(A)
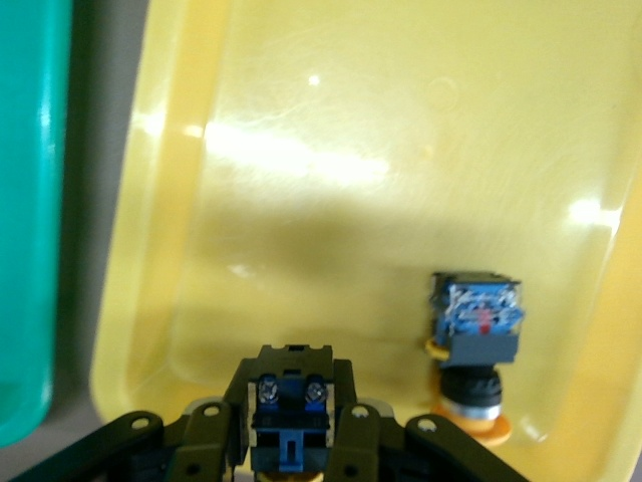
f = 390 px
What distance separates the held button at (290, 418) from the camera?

124mm

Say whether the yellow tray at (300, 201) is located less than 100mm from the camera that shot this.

no

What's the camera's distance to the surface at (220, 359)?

202mm

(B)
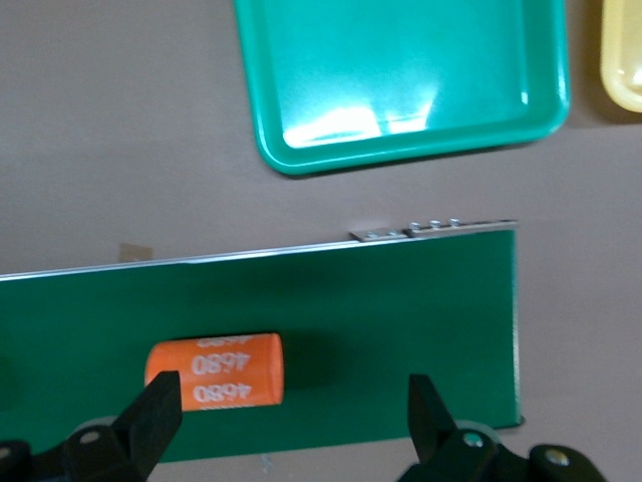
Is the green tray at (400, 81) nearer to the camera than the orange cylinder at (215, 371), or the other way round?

the orange cylinder

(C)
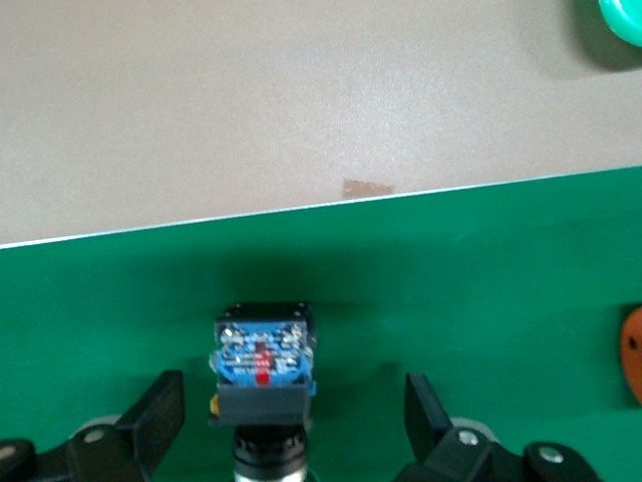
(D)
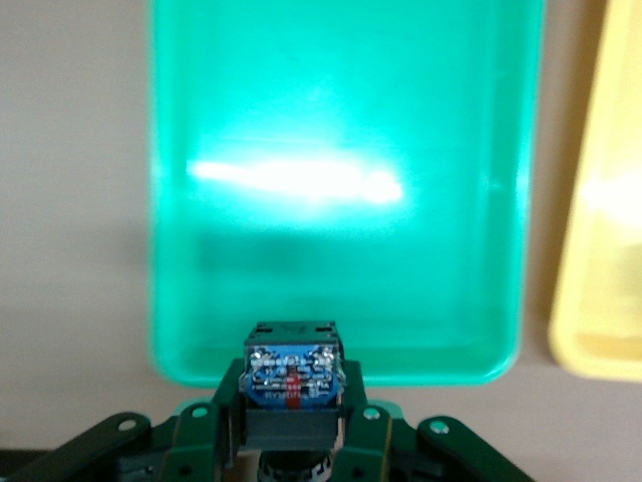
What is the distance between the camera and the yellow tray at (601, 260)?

298mm

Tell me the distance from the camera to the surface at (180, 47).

250mm

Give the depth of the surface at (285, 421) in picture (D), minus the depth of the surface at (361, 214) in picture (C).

-27mm

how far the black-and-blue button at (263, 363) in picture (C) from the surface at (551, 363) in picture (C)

117mm

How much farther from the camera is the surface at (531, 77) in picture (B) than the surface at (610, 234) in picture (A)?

120mm

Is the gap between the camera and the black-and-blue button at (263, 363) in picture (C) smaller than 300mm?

yes

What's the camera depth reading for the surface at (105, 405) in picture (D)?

277mm

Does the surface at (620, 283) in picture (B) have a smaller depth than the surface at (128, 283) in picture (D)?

no

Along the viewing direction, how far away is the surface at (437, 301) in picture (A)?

191mm

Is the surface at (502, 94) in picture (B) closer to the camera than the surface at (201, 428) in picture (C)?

no

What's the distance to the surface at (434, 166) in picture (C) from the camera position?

221mm

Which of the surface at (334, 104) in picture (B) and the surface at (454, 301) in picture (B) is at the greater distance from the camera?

the surface at (334, 104) in picture (B)

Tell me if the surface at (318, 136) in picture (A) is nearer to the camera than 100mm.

no

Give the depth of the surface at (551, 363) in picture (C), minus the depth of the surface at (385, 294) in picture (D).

-128mm

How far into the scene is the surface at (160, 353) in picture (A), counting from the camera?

195mm

